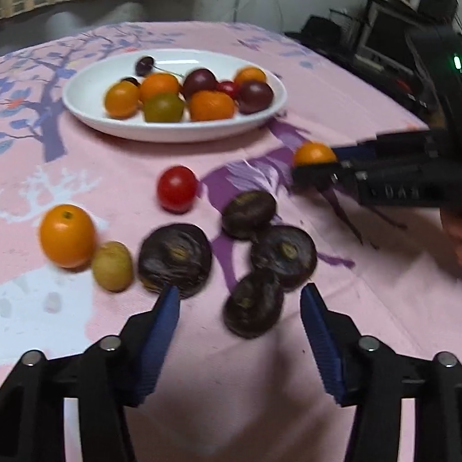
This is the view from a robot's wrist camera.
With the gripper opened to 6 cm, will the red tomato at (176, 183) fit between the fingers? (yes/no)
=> Yes.
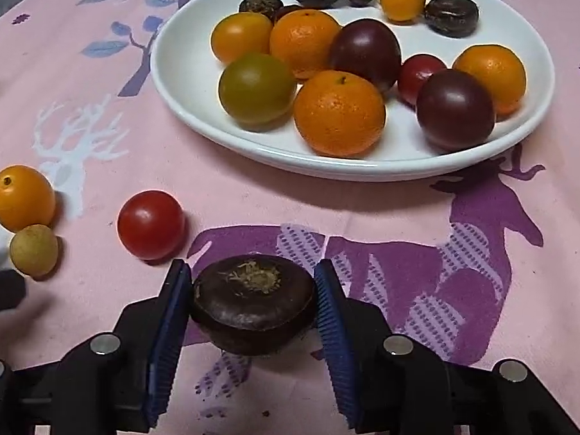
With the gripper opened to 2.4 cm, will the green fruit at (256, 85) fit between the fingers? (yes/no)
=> No.
